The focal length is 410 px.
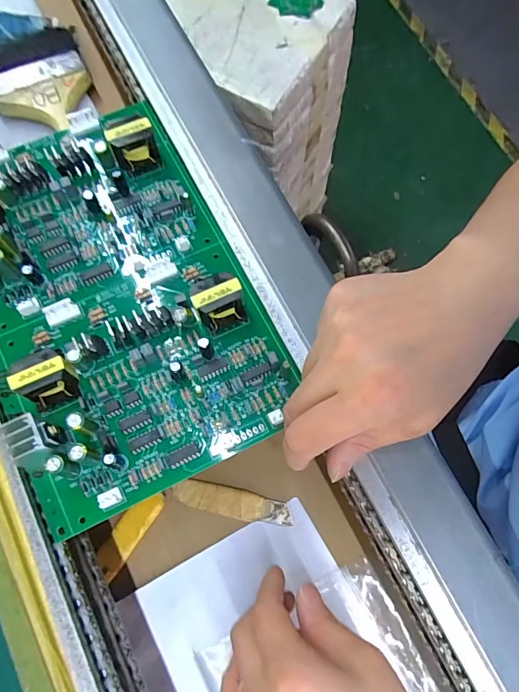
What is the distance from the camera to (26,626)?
18.2 centimetres

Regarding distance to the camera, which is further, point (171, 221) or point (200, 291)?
point (171, 221)

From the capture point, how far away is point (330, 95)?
867 millimetres

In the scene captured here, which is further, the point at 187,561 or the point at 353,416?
the point at 187,561

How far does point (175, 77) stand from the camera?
1.098 feet

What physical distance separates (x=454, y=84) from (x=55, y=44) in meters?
1.479

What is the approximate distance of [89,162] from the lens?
0.315 metres

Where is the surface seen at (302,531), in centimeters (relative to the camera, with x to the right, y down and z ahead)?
(3.3, 14.7, 29.5)

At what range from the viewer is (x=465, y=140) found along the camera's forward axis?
140.3 centimetres

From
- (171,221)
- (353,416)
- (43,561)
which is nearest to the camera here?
(353,416)

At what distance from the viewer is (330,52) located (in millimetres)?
803

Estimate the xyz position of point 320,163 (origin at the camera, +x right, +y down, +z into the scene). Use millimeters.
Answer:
(142, -392, 1023)

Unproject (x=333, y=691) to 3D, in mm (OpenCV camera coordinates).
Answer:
(32, 150, 149)

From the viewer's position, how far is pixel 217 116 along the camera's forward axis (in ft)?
1.050

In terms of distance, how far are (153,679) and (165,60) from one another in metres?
0.437

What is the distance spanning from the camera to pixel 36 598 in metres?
0.190

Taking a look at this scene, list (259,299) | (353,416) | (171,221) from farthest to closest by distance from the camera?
(171,221)
(259,299)
(353,416)

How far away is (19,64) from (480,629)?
0.604 m

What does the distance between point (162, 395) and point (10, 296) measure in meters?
0.118

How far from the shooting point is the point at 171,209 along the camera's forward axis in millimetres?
300

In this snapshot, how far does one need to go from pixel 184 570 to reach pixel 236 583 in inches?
1.61

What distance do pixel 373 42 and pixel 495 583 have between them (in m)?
1.858
